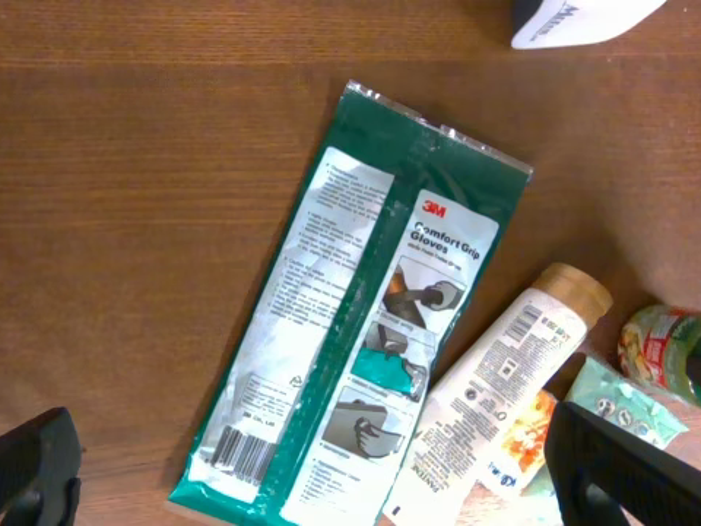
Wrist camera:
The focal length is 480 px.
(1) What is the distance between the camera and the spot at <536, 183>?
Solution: Approximately 36.6 centimetres.
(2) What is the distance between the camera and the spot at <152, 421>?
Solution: Approximately 30.9 centimetres.
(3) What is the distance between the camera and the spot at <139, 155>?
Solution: Approximately 29.9 centimetres.
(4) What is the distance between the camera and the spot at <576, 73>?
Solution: Approximately 37.0 centimetres.
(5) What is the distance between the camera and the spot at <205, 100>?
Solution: Approximately 30.7 centimetres.
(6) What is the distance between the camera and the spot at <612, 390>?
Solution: Approximately 36.7 centimetres.
